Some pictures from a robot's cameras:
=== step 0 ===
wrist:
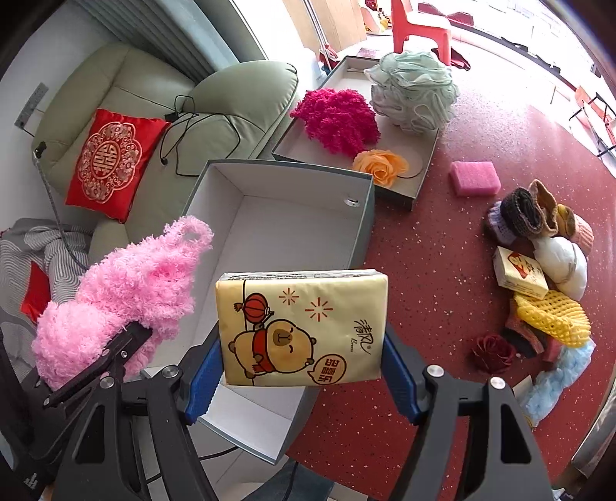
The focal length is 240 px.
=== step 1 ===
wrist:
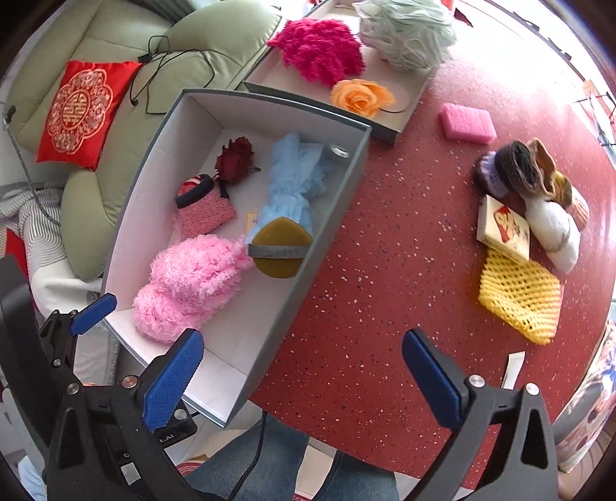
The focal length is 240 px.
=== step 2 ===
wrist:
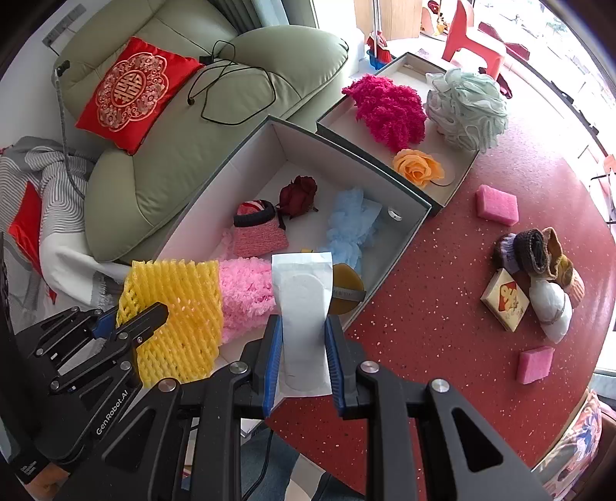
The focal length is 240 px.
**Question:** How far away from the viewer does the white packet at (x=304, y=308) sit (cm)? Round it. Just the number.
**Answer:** 12

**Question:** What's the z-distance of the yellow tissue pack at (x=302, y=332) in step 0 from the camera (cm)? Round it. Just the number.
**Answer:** 9

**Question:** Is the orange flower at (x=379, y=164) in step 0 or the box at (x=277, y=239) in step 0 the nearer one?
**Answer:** orange flower

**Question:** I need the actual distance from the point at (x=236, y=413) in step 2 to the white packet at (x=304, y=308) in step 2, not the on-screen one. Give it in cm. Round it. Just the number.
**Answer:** 6

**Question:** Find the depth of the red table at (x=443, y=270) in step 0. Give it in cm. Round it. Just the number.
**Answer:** 24

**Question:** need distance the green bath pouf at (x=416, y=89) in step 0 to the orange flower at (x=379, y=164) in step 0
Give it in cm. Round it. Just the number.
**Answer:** 11

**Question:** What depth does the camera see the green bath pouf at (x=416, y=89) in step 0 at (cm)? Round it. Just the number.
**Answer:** 19

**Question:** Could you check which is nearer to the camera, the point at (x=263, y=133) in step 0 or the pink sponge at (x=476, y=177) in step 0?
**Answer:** pink sponge at (x=476, y=177) in step 0

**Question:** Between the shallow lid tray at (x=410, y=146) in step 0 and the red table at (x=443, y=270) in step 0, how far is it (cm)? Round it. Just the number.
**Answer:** 18

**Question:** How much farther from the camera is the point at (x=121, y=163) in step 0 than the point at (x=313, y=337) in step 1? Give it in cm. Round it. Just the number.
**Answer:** 35

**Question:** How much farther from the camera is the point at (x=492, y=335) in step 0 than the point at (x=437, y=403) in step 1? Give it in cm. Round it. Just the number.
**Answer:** 12

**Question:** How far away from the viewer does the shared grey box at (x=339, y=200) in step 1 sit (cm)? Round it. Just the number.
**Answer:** 16

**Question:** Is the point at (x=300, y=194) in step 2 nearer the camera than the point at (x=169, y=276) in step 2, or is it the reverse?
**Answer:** point at (x=169, y=276) in step 2

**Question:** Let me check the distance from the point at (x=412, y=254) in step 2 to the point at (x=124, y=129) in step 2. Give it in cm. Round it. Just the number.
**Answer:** 88

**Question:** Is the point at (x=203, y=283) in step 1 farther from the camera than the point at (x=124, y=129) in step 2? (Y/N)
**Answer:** N

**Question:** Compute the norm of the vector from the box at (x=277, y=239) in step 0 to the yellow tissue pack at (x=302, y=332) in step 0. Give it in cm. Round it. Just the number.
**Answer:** 23

